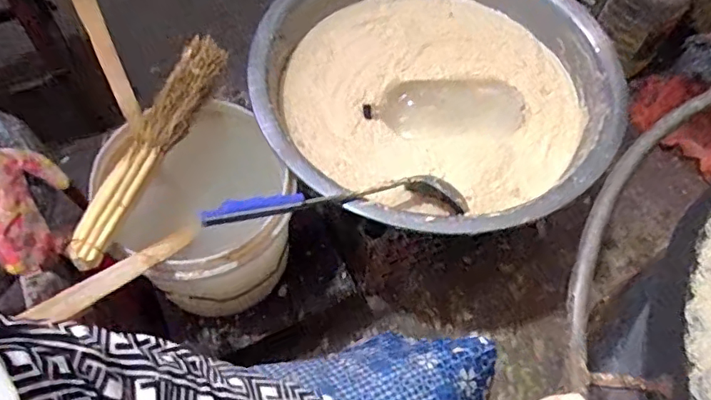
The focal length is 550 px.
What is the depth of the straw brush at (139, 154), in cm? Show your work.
Edges: (217, 42), (71, 261)
Real size across the view ≈ 33.6 cm
Size in pixels = sqrt((217 - 71)^2 + (261 - 42)^2) = 263 px
Depth = focal length * real size / size in pixels = 550 * 33.6 / 263 = 70.3 cm
